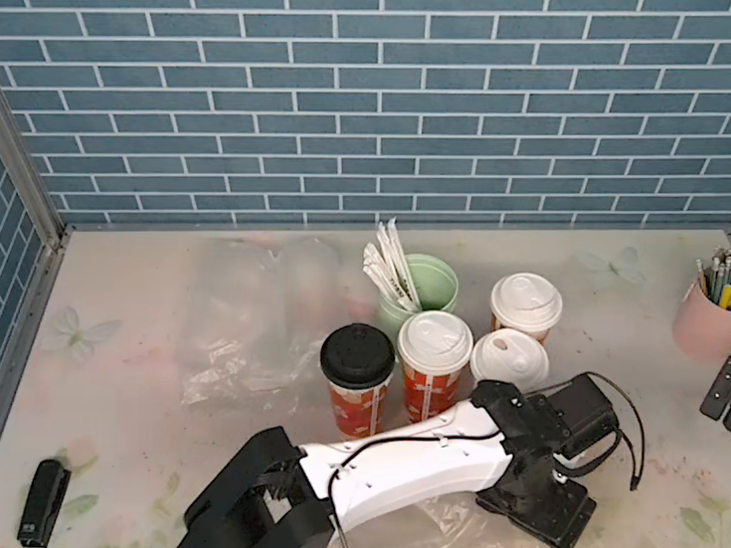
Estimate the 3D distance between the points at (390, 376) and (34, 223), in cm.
72.3
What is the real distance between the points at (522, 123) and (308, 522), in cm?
79.6
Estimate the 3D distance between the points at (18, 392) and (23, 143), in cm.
37.9
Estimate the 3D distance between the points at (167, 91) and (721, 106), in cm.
82.1
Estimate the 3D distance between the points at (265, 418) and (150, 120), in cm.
48.2
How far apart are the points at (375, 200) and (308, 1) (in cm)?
36.4
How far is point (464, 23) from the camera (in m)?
0.985
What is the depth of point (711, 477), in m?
0.951
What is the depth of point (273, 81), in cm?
105.5
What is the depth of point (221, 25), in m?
0.982
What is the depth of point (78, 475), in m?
0.950
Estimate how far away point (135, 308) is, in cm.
111.4
